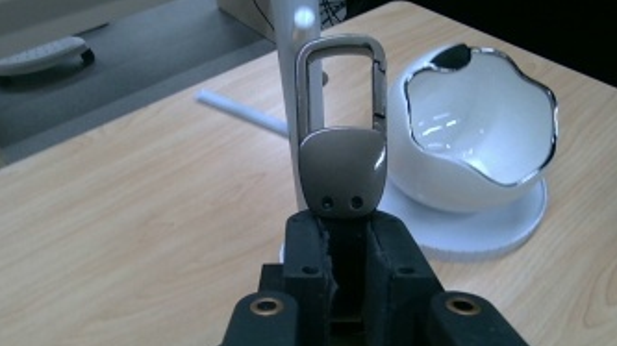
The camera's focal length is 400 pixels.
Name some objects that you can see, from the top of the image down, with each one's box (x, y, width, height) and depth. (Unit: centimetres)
- white ceramic bowl: [387, 44, 171, 169], 35.3 cm
- white round saucer: [378, 179, 169, 82], 31.7 cm

